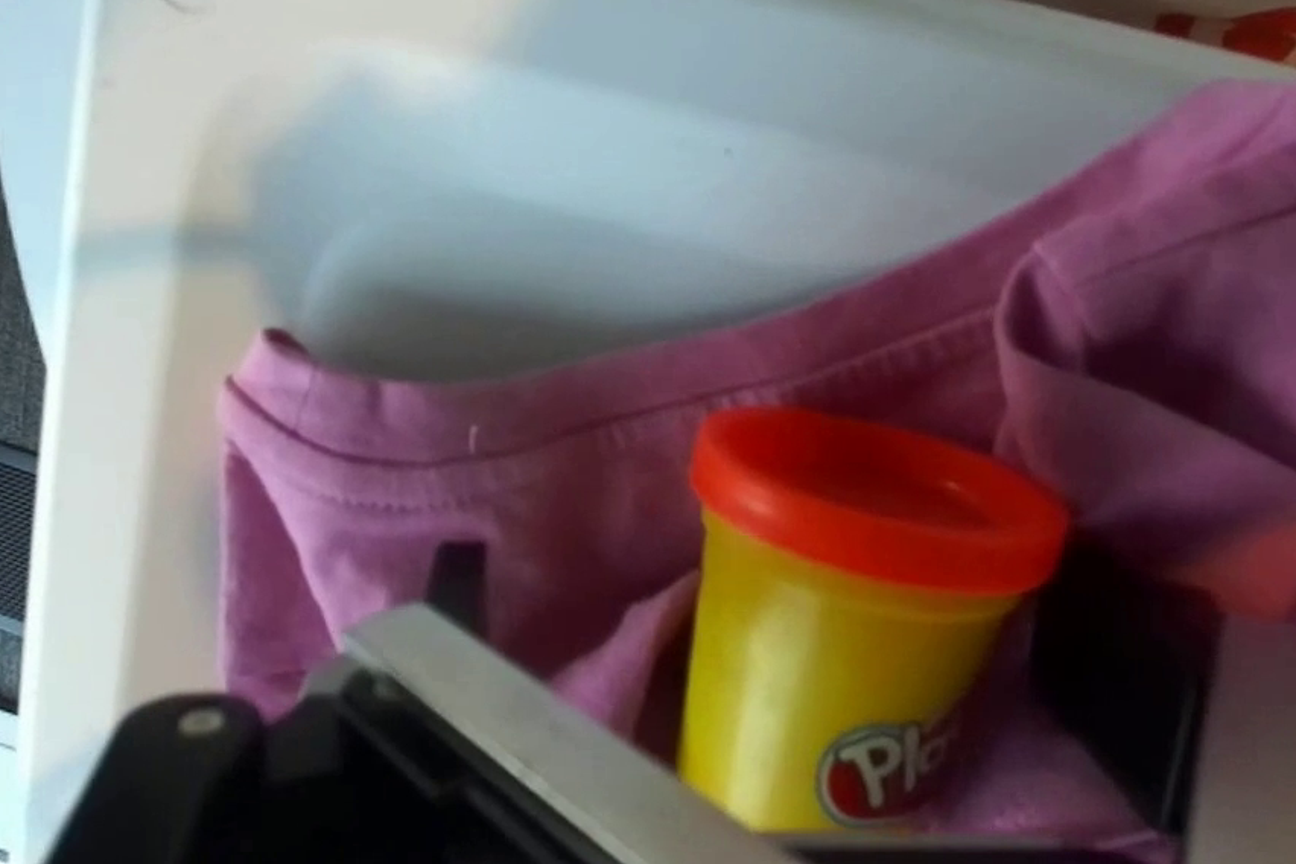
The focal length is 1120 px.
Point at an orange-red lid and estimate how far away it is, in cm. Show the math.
Pixel: (867, 496)
Opposite edges: (694, 455), (1061, 547)
Span in the image = sqrt((1061 - 694)**2 + (547 - 455)**2) = 378 px
Physical span ~ 4.5 cm
Depth = focal length * physical span / span in the image = 1120 * 4.5 / 378 = 13.3 cm
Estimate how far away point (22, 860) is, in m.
0.233
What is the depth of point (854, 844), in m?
0.094
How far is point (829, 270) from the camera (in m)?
0.178
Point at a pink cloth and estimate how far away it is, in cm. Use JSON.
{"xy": [1240, 367], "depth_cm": 14.6}
